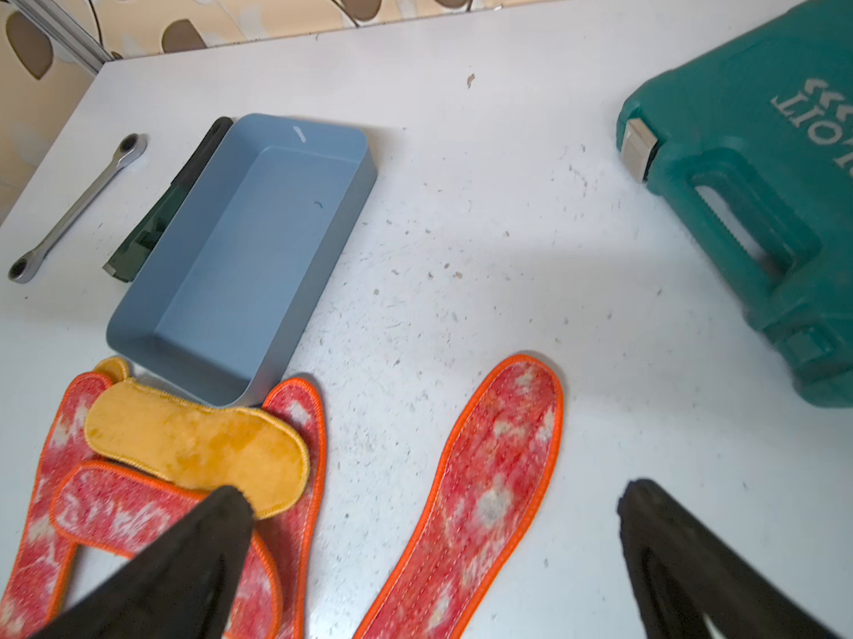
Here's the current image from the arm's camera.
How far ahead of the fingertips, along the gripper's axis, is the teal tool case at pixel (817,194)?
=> 17.2 centimeters
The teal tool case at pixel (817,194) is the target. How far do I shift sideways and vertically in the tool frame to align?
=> right 23.6 centimeters, then up 3.4 centimeters
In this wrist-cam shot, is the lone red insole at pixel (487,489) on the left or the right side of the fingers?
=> right
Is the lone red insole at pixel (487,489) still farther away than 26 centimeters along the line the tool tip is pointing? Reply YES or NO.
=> NO
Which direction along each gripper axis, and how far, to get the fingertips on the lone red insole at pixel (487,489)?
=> right 4.0 centimeters, then down 14.3 centimeters, then forward 11.6 centimeters
